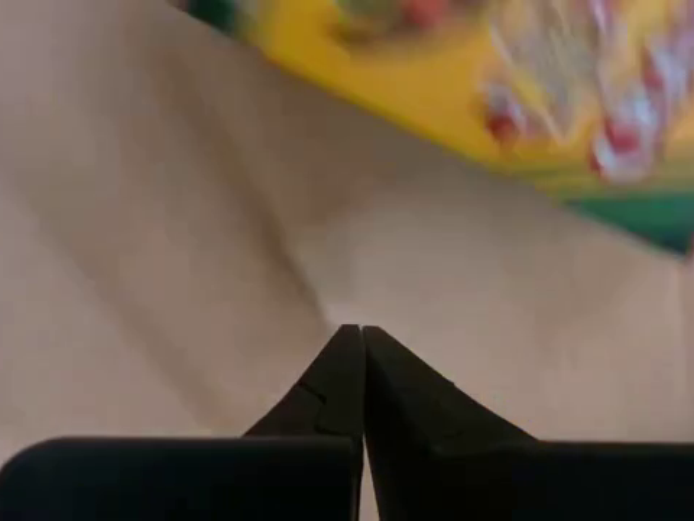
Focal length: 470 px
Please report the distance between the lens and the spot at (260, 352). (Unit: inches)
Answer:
4.9
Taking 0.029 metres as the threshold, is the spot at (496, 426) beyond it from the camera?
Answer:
Yes.
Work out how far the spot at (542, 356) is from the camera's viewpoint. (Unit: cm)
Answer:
14.1
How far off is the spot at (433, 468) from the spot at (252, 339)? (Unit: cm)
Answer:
7.4
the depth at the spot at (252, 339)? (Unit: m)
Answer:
0.121
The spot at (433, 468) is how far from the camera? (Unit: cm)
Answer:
5.7
